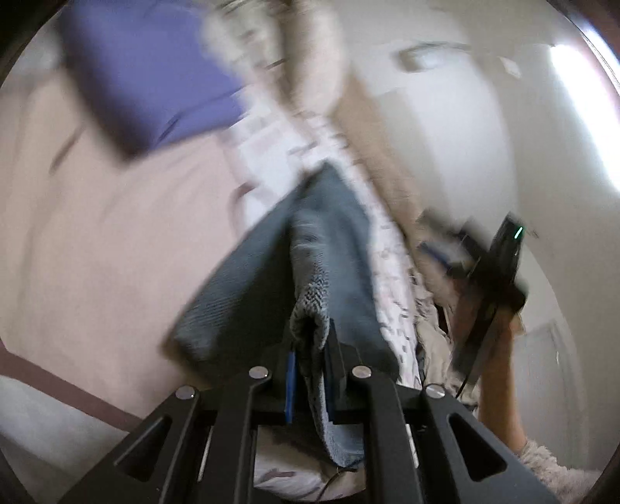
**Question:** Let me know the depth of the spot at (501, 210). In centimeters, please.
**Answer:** Close to 127cm.

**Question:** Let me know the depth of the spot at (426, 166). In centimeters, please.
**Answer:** Close to 122cm.

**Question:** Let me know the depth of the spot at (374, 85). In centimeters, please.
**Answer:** Close to 95cm.

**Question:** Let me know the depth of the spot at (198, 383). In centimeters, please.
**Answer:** Close to 14cm.

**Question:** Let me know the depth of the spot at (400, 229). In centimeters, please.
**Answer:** Close to 128cm.

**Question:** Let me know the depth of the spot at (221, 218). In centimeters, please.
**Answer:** Close to 23cm.

